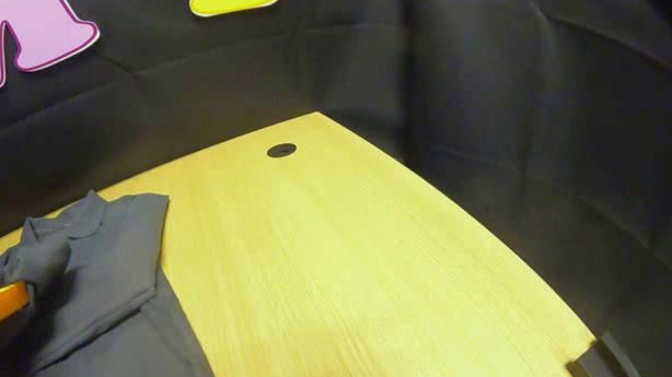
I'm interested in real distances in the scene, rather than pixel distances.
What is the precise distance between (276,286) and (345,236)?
104mm

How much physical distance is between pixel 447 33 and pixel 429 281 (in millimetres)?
529

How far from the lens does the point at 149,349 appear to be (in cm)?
26.1

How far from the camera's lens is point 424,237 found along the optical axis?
0.378m

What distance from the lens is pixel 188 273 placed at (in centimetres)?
36.4

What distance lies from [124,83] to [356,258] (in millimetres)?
494

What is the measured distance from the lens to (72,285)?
1.131ft

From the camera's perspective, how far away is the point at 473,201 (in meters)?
0.709

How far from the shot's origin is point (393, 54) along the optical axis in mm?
705

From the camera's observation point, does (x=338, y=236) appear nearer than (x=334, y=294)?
No

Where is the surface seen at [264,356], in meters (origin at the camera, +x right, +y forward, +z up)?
(-0.054, 0.261, -0.161)

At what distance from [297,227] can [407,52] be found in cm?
51.3

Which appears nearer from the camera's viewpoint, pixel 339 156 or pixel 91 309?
pixel 91 309

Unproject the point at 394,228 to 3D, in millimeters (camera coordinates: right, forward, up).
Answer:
(68, 397, -49)

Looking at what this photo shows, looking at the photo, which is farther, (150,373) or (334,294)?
(334,294)

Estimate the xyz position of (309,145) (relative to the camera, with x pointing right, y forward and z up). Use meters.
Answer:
(-0.045, 0.625, 0.086)

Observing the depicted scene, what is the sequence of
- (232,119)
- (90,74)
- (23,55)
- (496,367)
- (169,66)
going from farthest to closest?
(232,119) → (169,66) → (90,74) → (23,55) → (496,367)

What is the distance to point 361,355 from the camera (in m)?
0.257

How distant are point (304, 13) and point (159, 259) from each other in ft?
1.851

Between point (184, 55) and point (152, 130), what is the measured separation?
0.585 feet

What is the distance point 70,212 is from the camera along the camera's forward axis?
1.724ft

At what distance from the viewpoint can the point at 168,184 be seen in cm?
57.6

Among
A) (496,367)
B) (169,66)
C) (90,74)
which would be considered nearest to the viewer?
(496,367)
